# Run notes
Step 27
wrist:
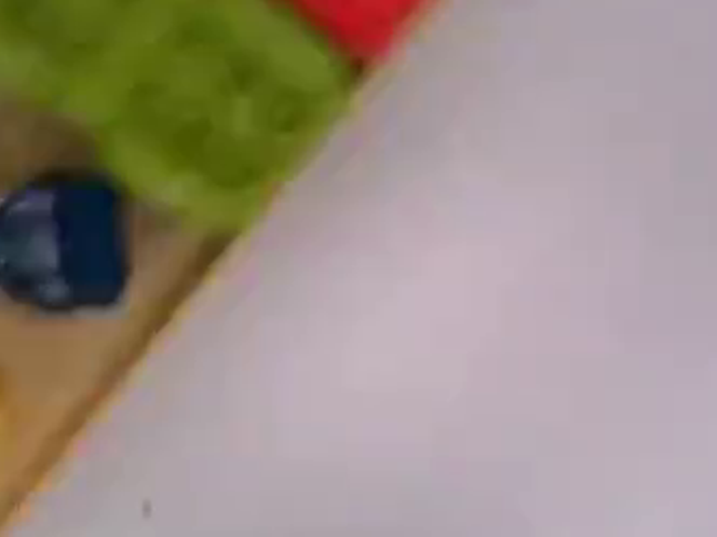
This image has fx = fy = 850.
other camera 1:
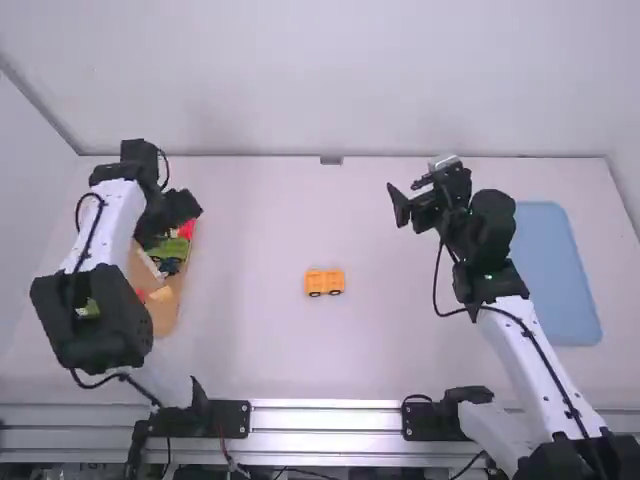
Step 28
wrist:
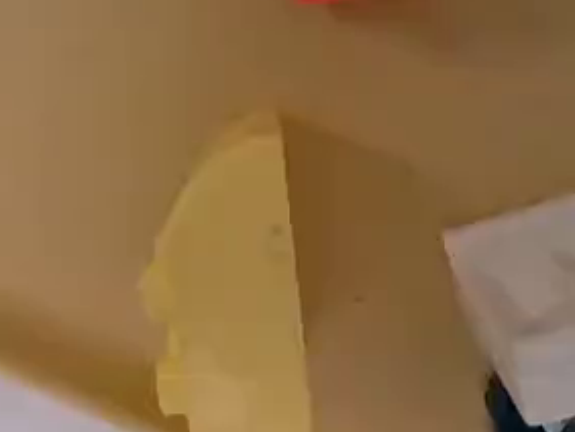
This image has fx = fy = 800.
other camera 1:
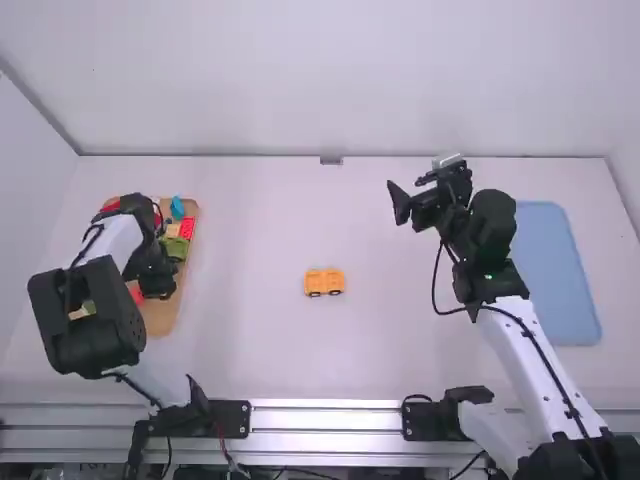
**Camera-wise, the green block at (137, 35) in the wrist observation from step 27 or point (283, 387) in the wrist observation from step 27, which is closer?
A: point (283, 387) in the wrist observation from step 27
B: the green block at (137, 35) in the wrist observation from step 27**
B

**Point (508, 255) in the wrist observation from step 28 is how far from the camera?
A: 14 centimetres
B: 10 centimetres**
A

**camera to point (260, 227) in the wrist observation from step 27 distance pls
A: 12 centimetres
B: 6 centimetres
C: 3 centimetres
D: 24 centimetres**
D

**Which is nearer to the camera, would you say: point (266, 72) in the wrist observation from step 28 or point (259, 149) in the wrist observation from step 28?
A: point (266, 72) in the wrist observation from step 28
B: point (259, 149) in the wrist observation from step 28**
B

